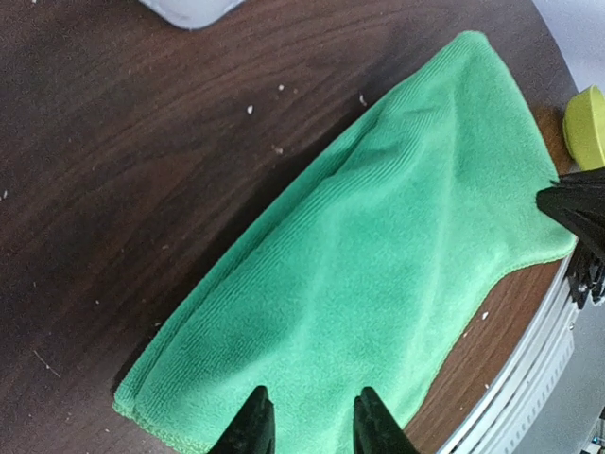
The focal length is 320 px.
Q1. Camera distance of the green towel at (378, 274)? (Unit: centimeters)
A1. 15.6 cm

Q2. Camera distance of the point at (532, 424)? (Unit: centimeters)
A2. 26.1 cm

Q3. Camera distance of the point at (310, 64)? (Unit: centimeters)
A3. 15.9 cm

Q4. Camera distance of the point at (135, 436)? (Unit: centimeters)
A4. 12.4 cm

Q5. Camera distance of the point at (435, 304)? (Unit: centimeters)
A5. 17.9 cm

